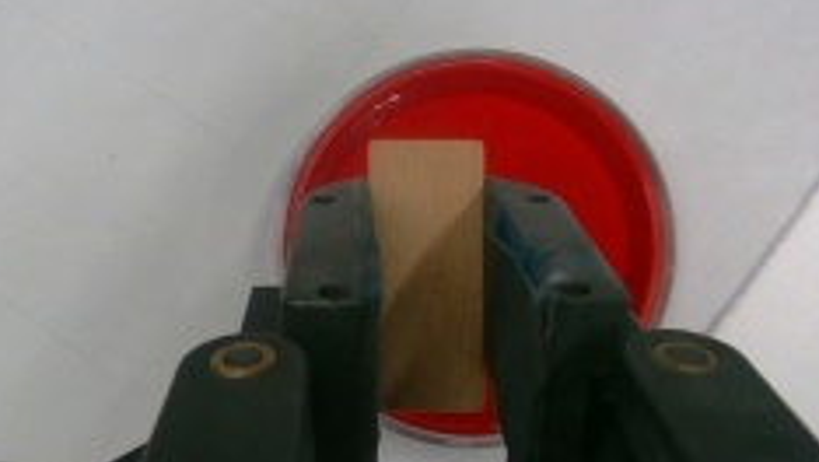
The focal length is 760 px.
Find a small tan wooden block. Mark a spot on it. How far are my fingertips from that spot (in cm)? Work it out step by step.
Where the fingertips would meet: at (419, 261), depth ≈ 10.8 cm
Small tan wooden block: at (425, 169), depth ≈ 10.0 cm
Forward = object depth − fingertip depth = 10.0 − 10.8 = -0.8 cm
Right of the fingertips ≈ 0.1 cm
Down from the fingertips ≈ -1.2 cm
Total distance = √(forward² + right² + down²) = √((-0.8)² + 0.1² + (-1.2)²) = 1.4 cm
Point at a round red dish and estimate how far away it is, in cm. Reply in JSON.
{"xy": [491, 96], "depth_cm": 15.4}
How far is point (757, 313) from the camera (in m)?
0.158
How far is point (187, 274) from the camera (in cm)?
17.2
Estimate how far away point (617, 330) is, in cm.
7.8
